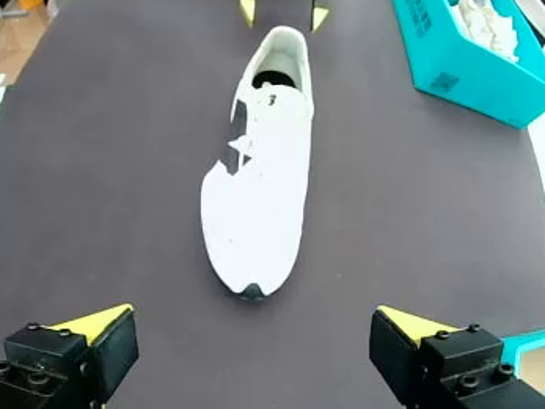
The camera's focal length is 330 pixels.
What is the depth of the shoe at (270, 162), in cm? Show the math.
True span ≈ 9.3 cm
Endpoints: (219, 156), (308, 168)
Span in the image = √((308 − 219)² + (168 − 156)²) = 90 px
Depth = focal length × true span ÷ span in the image = 330 × 9.3 ÷ 90 = 34.1 cm
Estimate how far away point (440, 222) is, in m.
0.414
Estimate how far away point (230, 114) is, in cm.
42.3
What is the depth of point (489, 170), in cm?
46.7
